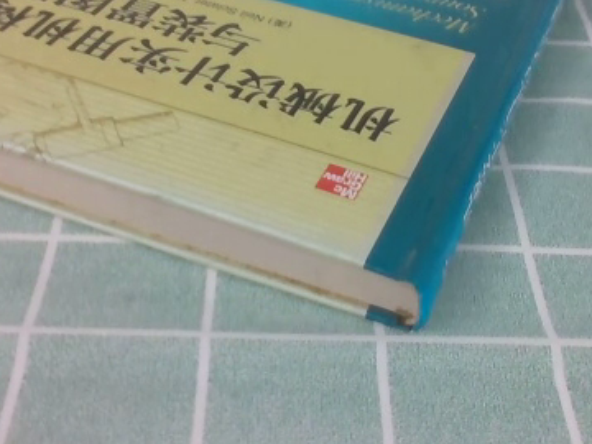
the point at 471,13-the point at 283,362 closer to camera	The point at 283,362.
the point at 165,58 z distance from camera	33.1 cm.
lens-to-teal-and-yellow book @ 237,78 distance	32.2 cm.
